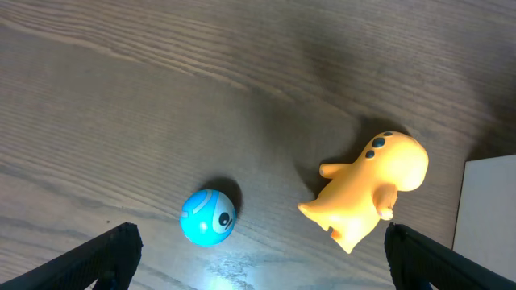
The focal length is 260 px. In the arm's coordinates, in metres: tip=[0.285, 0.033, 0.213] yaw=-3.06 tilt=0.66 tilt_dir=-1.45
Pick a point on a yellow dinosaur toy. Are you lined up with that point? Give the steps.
Yellow dinosaur toy: pixel (355, 200)
Where the gripper would land if it went straight down: (263, 210)
Gap right in the picture ≈ 0.090 m
Gap up in the picture ≈ 0.013 m
Picture right, in the arm's axes = (cos(yaw), sin(yaw)) = (cos(-3.06), sin(-3.06)) = (-0.997, -0.082)
Picture up, in the arm's axes = (-sin(yaw), cos(yaw)) = (0.082, -0.997)
Move = gap right · picture right + gap up · picture up = 0.090 · (-0.997, -0.082) + 0.013 · (0.082, -0.997) = (-0.089, -0.020) m
Target = tip + move = (0.285, 0.033) + (-0.089, -0.020) = (0.196, 0.013) m
Distance to move = √((-0.089)² + (-0.020)²) = 0.091 m
Lined up (within 0.02 m)? 0.091 ≥ 0.02, so no
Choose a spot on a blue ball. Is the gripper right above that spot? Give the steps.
Blue ball: pixel (208, 213)
Where the gripper would land if it went straight down: (263, 210)
Gap right in the picture ≈ -0.054 m
Gap up in the picture ≈ -0.003 m
Picture right, in the arm's axes = (cos(yaw), sin(yaw)) = (cos(-3.06), sin(-3.06)) = (-0.997, -0.082)
Picture up, in the arm's axes = (-sin(yaw), cos(yaw)) = (0.082, -0.997)
Move = gap right · picture right + gap up · picture up = -0.054 · (-0.997, -0.082) + (-0.003) · (0.082, -0.997) = (0.054, 0.007) m
Target = tip + move = (0.285, 0.033) + (0.054, 0.007) = (0.339, 0.040) m
Distance to move = √(0.054² + 0.007²) = 0.054 m
Lined up (within 0.02 m)? 0.054 ≥ 0.02, so no
